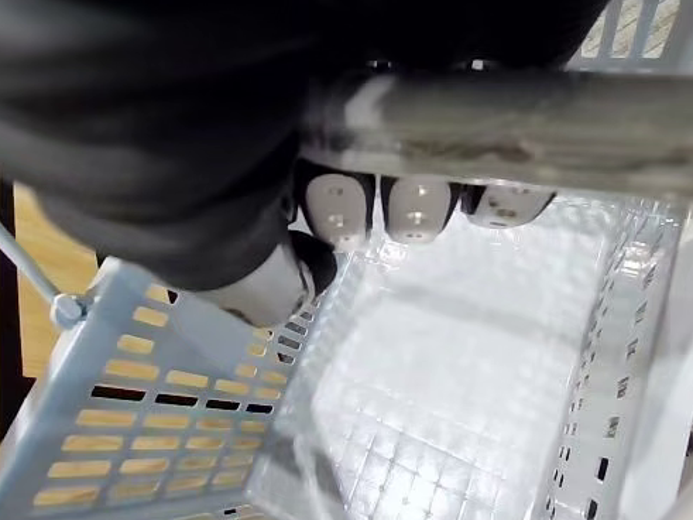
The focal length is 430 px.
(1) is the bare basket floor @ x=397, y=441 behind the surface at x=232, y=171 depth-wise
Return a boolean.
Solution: True
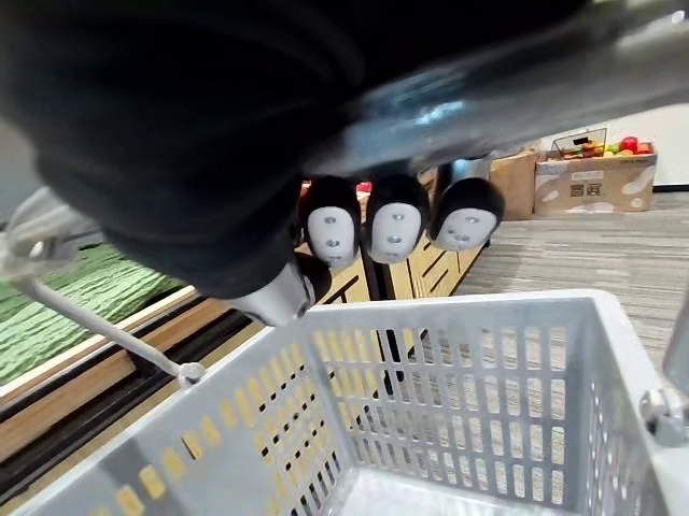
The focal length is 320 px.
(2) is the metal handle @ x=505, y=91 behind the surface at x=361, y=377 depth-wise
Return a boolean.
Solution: False
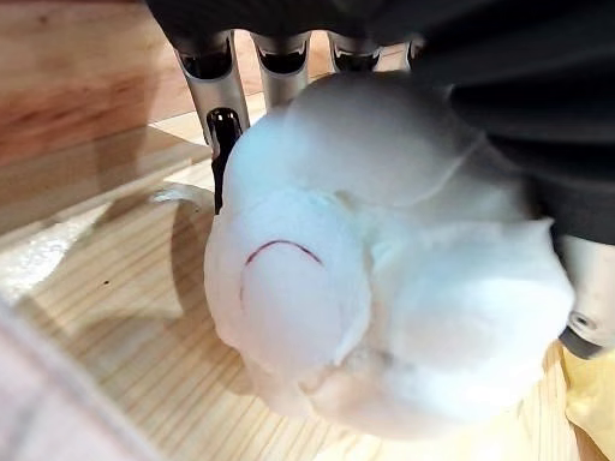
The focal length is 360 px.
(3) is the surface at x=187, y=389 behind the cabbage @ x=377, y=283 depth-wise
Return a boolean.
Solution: True
